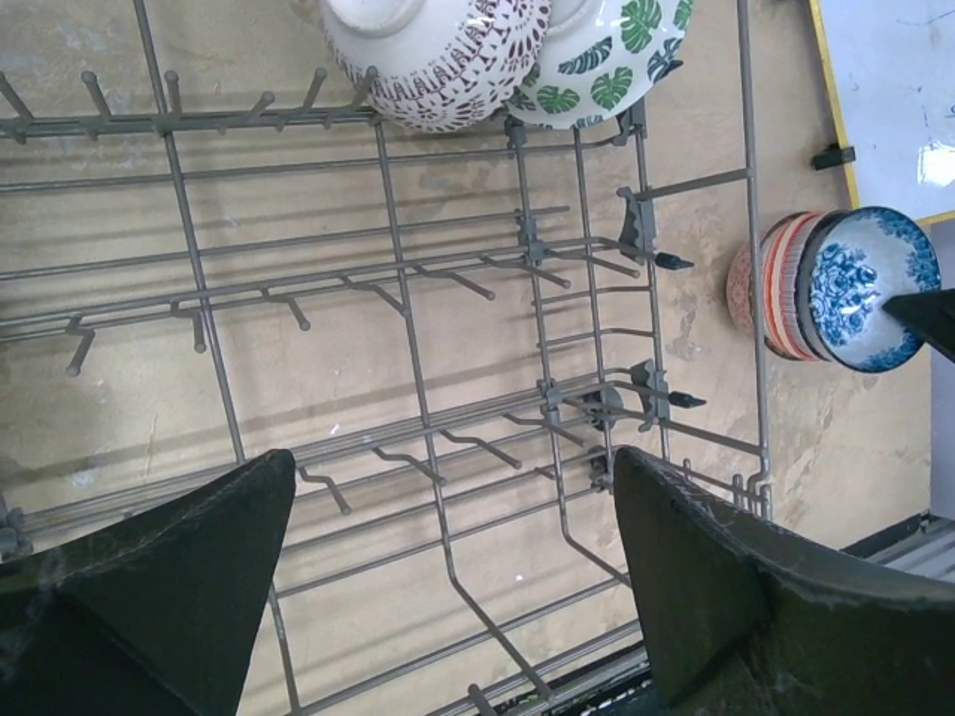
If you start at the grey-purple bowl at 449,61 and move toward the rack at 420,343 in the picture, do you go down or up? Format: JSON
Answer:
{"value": "down"}
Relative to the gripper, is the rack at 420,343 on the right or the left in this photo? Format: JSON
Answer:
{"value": "left"}
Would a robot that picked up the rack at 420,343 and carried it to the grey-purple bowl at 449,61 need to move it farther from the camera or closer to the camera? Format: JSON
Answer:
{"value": "closer"}
